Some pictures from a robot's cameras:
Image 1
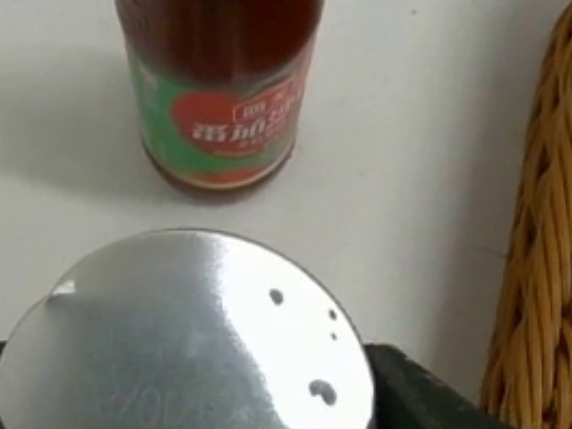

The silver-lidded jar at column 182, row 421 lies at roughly 11.3 cm from the camera.
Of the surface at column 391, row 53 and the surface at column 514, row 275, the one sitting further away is the surface at column 391, row 53.
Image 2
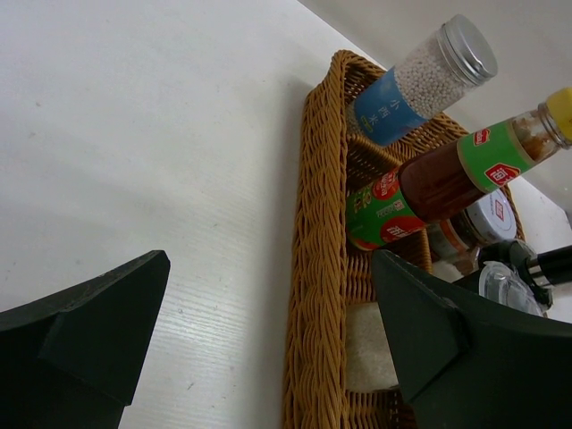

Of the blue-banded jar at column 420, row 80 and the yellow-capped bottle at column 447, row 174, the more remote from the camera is the blue-banded jar.
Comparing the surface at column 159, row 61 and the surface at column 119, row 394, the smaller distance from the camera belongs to the surface at column 119, row 394.
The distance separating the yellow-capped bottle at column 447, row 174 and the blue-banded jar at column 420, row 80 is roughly 10.2 cm.
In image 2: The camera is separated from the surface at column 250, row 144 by 31.6 cm.
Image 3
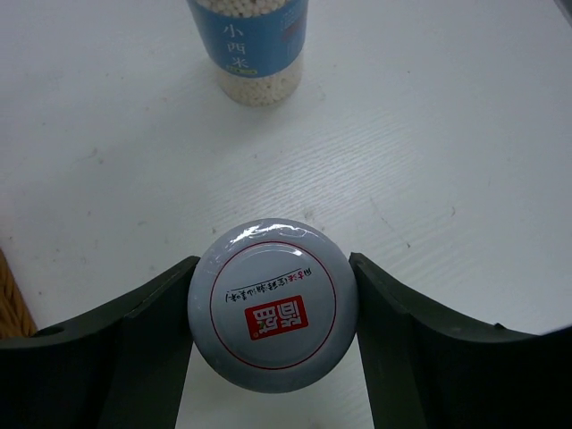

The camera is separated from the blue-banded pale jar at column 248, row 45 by 16.5 cm.
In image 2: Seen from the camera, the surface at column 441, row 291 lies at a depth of 9.4 cm.
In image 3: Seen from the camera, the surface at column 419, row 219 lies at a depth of 22.6 cm.
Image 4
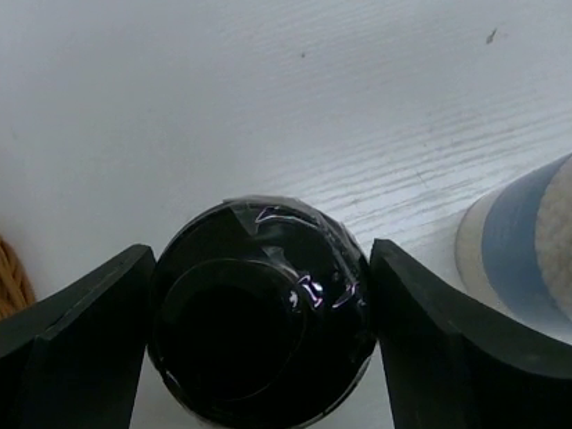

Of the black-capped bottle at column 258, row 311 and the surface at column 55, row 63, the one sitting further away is the surface at column 55, row 63.
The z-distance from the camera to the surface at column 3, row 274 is 23.0 cm.
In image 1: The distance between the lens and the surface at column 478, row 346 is 28.1 cm.
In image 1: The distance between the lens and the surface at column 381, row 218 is 29.4 cm.
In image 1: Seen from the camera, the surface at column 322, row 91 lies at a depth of 30.8 cm.
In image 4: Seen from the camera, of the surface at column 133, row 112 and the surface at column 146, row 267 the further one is the surface at column 133, row 112.
